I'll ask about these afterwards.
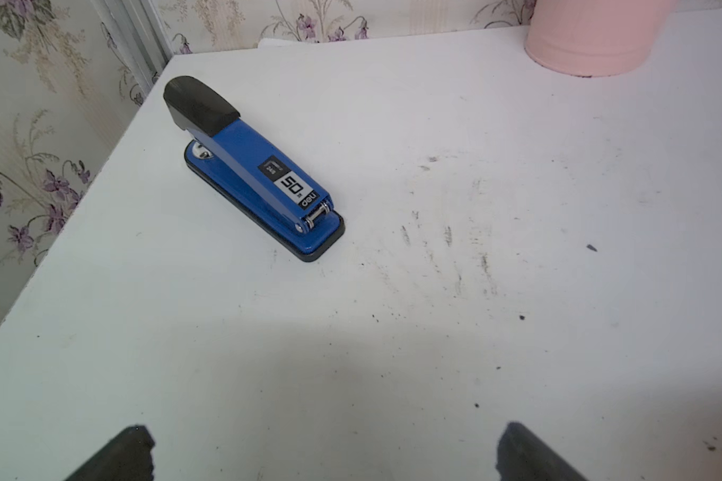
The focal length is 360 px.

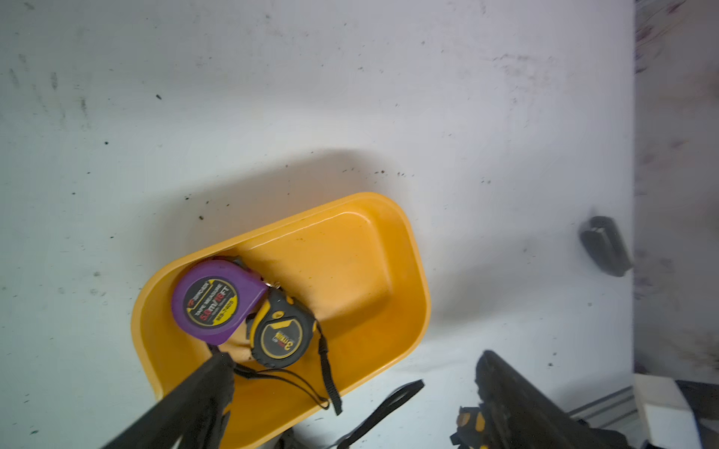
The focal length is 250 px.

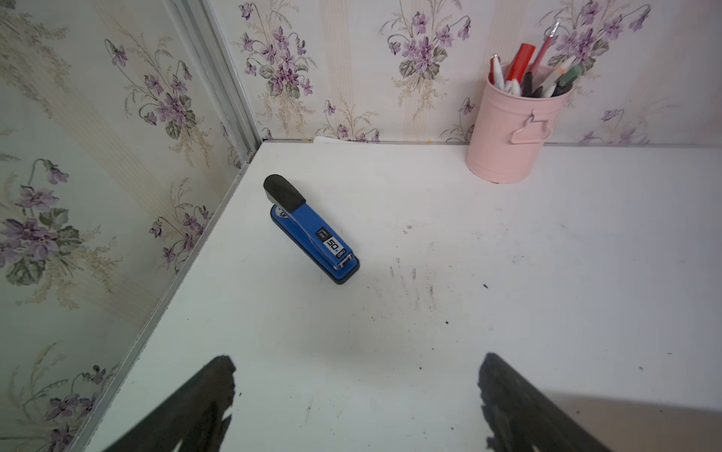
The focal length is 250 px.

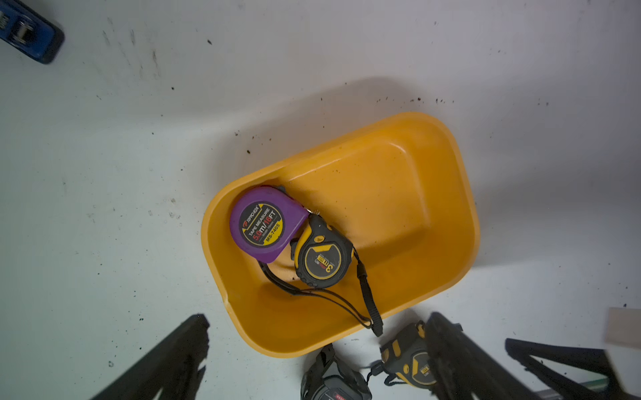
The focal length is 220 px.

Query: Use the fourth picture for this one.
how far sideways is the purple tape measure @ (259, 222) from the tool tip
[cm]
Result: 5.6 left
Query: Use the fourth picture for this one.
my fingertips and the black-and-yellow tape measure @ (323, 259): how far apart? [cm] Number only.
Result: 13.7
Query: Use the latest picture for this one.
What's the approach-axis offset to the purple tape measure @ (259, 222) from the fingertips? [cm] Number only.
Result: 12.6
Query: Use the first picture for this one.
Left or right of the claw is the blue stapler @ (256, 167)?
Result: left
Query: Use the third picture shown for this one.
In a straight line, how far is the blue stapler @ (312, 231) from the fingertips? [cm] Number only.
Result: 19.9
